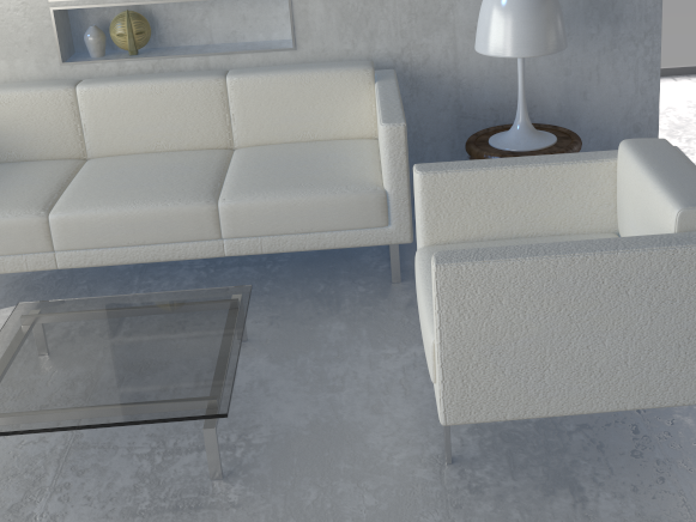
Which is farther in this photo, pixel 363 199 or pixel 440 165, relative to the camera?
pixel 363 199

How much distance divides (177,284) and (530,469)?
1.70 meters

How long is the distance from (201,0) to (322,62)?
533 millimetres

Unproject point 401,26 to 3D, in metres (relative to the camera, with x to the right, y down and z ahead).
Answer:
(0.22, -0.94, 4.24)

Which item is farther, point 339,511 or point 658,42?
point 658,42

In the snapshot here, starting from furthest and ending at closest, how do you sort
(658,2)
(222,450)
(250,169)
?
(658,2)
(250,169)
(222,450)

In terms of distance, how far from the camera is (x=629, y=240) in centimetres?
248

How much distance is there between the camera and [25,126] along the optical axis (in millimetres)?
4147

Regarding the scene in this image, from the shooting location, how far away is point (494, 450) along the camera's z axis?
9.12 feet

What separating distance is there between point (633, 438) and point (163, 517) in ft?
3.97

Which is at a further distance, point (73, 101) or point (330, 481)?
point (73, 101)

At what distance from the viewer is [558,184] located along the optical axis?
3.07 meters

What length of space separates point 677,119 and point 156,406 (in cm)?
356

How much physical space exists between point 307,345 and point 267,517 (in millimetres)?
873

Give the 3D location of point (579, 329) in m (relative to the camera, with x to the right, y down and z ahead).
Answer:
(0.55, 0.16, 2.51)

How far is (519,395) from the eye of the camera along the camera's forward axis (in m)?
2.58

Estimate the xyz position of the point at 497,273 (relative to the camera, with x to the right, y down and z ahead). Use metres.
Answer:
(0.35, 0.03, 2.46)

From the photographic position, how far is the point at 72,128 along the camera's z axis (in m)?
4.15

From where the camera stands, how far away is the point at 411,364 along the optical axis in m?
3.24

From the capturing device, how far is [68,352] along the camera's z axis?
3084 millimetres

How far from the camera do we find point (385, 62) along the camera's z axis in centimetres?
429

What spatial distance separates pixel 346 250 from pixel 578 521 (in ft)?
5.97

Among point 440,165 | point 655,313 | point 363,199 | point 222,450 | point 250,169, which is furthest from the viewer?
point 250,169
